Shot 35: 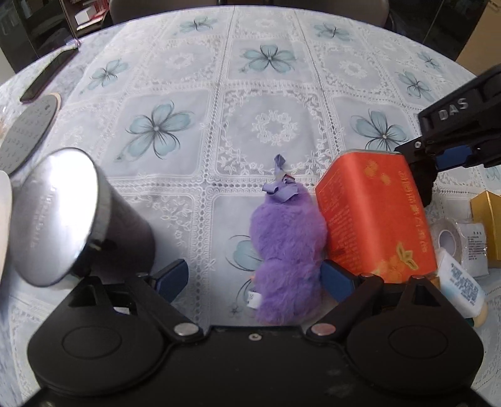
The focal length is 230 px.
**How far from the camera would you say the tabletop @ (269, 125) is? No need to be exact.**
9 in.

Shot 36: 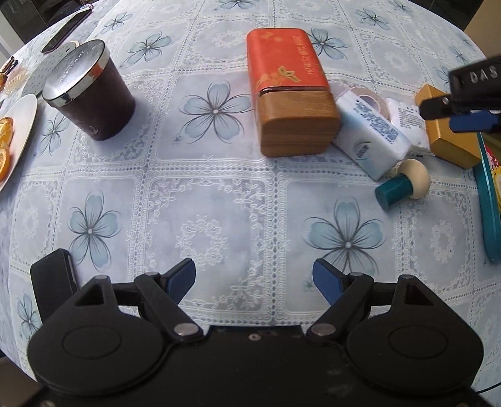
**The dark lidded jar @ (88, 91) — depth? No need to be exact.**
6 in.

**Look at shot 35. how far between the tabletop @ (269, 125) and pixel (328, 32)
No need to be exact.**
11 in.

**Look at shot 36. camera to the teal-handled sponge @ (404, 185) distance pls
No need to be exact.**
7 in.

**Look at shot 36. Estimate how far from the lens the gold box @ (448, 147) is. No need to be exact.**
8 in.

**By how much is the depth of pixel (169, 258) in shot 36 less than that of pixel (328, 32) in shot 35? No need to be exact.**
5 in.

